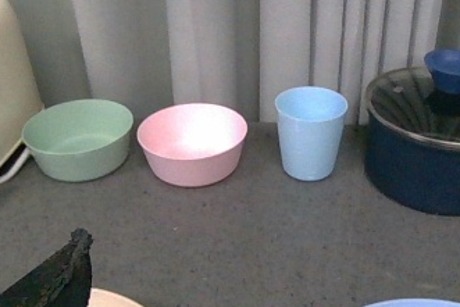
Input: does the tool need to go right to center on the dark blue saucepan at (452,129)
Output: yes
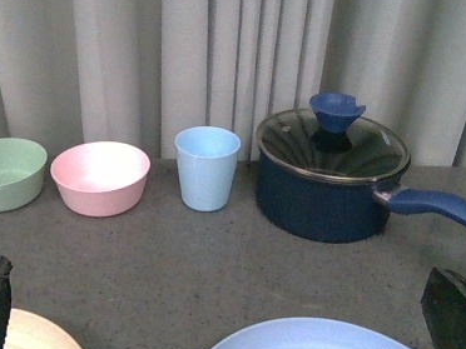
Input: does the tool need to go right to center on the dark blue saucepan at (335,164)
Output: yes
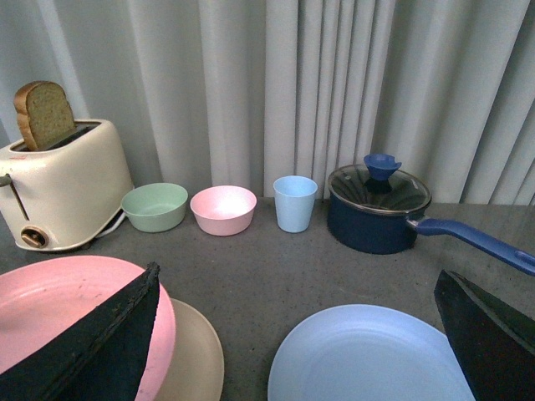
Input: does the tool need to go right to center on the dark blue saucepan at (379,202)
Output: yes
